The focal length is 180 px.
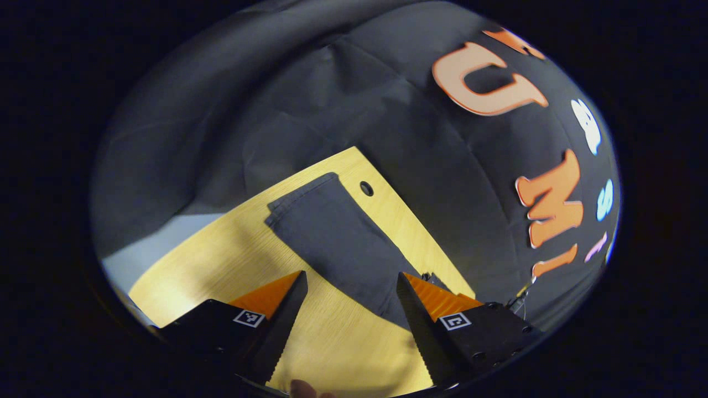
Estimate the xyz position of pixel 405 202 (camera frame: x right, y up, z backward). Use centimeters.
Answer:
(21.2, 0.0, -68.6)

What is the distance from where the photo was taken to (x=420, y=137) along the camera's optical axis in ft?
1.68

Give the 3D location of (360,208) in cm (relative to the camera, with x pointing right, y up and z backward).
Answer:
(2.1, -2.0, -45.9)

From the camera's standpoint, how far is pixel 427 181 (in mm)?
583

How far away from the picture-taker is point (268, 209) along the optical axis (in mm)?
283

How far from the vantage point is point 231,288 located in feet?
0.56

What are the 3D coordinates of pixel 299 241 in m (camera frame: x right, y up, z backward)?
(-0.091, -0.078, -0.287)

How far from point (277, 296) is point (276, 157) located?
26.01 inches

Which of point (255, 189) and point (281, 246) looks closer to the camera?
point (281, 246)

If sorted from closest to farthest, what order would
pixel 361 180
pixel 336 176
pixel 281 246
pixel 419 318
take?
1. pixel 419 318
2. pixel 281 246
3. pixel 336 176
4. pixel 361 180

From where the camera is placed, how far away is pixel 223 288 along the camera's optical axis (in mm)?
162

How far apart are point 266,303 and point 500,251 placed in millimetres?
835

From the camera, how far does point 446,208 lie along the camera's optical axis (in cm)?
59.8

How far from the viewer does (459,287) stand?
65.6 cm

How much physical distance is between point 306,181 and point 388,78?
46.2 cm

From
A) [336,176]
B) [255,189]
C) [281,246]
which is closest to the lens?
[281,246]

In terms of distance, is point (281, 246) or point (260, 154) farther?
point (260, 154)

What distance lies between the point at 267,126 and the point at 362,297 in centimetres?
66.4

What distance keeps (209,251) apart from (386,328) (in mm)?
375

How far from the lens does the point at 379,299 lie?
32.3 cm

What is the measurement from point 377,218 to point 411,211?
0.25 metres

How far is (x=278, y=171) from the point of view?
688 mm

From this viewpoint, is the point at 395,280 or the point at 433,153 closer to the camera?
the point at 395,280
